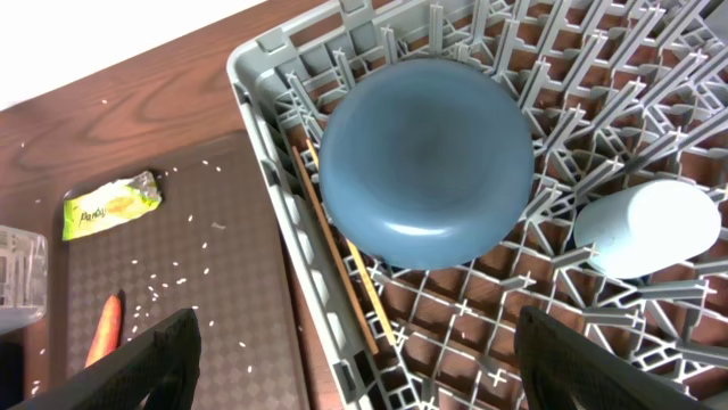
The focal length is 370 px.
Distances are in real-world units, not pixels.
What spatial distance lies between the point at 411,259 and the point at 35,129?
59.6 centimetres

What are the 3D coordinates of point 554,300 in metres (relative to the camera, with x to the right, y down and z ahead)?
(0.179, 0.089, 0.339)

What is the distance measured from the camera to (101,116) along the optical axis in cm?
52.6

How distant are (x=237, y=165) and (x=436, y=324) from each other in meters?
0.30

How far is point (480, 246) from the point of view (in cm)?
29.7

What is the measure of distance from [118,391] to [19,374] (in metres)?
0.55

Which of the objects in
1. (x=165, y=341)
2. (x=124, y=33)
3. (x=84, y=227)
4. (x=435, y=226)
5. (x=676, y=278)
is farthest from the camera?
(x=124, y=33)

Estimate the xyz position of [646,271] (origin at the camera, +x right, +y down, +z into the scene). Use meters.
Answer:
(0.236, 0.056, 0.301)

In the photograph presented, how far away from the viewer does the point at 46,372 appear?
17.03 inches

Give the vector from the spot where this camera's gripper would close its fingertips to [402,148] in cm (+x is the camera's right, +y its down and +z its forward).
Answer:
(3.5, -8.0, 21.1)

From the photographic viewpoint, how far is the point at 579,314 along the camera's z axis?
1.106 feet

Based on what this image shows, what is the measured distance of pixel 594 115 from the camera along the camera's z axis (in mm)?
383

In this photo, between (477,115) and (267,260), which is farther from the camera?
(267,260)

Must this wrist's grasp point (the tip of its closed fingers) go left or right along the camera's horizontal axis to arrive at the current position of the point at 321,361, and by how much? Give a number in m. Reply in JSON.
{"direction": "left", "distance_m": 0.040}

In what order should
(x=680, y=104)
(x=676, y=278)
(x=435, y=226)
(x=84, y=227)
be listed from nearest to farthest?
(x=435, y=226), (x=676, y=278), (x=680, y=104), (x=84, y=227)

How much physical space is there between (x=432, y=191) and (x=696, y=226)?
0.18m

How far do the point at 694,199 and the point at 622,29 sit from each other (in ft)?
0.76

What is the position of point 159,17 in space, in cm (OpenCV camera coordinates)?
(-27.6, -25.5, 50.3)

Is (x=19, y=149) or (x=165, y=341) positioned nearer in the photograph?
(x=165, y=341)

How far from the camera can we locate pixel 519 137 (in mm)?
301

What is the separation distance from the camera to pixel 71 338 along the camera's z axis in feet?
1.43

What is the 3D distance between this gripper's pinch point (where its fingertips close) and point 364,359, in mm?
281

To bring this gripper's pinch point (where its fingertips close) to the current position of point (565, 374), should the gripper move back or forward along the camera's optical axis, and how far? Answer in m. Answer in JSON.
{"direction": "back", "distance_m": 0.027}

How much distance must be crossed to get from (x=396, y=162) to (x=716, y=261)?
28.9 centimetres

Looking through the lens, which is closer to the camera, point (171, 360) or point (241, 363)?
point (171, 360)

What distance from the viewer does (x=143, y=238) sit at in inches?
17.92

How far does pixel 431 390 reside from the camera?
0.34 meters
